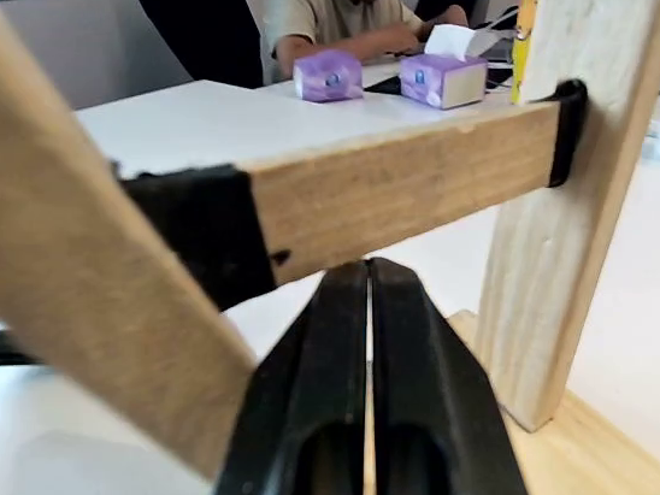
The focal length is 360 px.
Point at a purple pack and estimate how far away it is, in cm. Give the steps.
Pixel: (326, 76)
Endpoints: (294, 79), (361, 72)
Span in the image = √((361 − 294)² + (79 − 72)²) = 67 px
True span ≈ 12.5 cm
Depth = focal length × true span ÷ span in the image = 360 × 12.5 ÷ 67 = 67.2 cm
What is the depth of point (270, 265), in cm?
7.6
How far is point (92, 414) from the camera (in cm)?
18.9
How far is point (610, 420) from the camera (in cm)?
17.0
